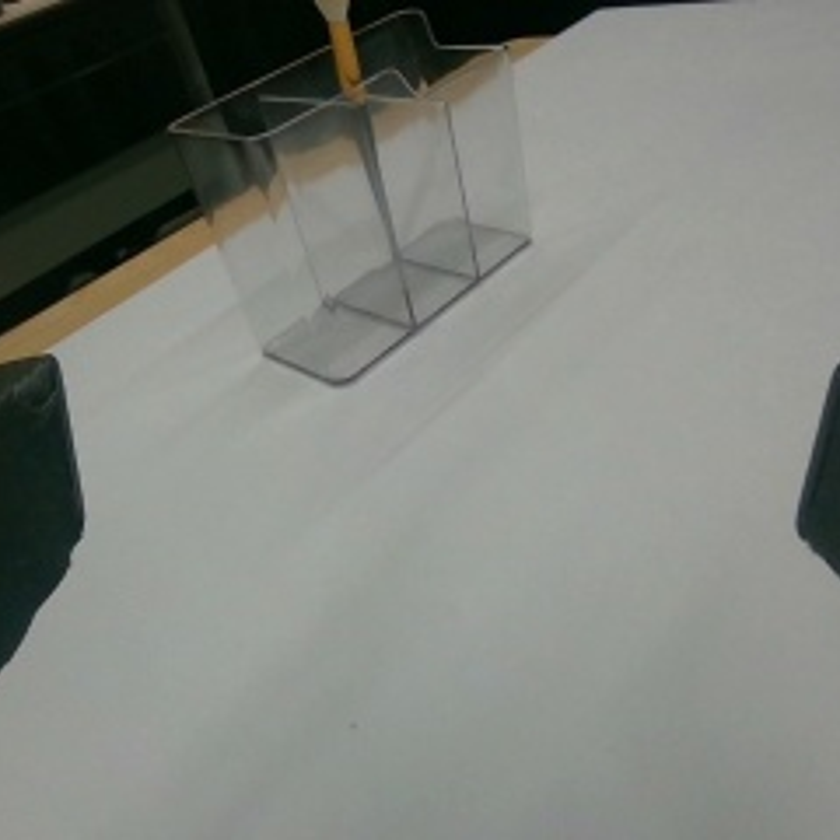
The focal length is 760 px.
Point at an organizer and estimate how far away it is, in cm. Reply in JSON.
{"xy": [355, 183], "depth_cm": 27.0}
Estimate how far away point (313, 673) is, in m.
0.201
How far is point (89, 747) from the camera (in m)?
0.200
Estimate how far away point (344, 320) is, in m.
0.289
